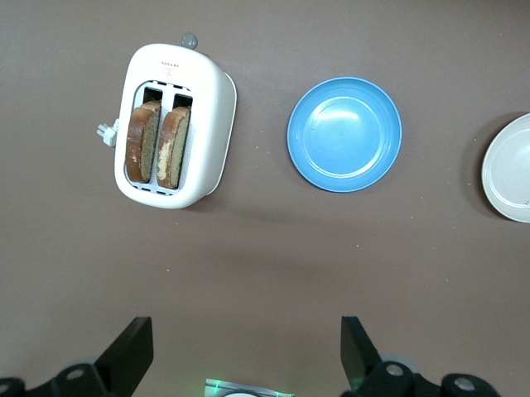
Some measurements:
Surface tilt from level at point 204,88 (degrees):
6
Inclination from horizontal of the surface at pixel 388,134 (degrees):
17
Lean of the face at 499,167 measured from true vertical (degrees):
83
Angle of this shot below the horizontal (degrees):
79
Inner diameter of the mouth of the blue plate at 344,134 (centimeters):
19
